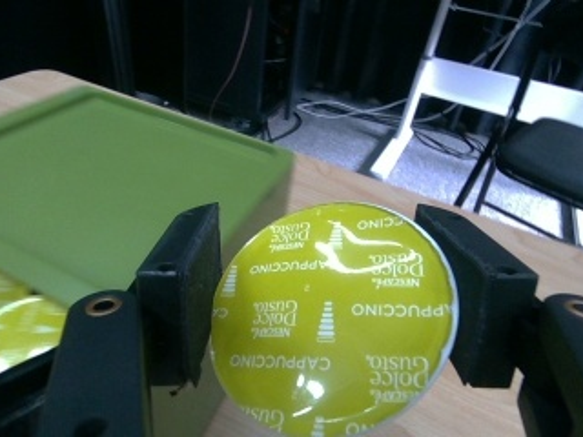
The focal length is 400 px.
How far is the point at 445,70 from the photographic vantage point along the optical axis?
167.0 cm

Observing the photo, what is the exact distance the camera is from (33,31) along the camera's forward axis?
930mm

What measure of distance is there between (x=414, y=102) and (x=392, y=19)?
476mm

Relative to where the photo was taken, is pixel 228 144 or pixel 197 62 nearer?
pixel 228 144

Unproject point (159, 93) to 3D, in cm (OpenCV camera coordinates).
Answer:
(-53.0, -49.9, 156.0)

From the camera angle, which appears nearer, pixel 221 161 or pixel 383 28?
pixel 221 161

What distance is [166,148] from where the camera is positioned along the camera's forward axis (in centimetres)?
19.4

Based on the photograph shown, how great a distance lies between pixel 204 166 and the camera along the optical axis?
0.187 metres

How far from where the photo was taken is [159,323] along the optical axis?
72 mm

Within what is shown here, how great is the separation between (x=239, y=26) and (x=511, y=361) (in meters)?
1.498

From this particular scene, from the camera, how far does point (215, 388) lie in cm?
20.3

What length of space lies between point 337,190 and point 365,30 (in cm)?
183.5

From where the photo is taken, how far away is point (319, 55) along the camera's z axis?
2117 mm

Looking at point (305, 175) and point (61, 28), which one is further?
point (61, 28)

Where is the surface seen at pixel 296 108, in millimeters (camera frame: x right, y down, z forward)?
(20, -559, 2011)

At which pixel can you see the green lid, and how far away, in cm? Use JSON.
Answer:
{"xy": [73, 190], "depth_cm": 15.7}

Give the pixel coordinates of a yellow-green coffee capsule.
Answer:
(336, 315)

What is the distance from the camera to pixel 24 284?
11.5 centimetres

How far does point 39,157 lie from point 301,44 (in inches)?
65.73
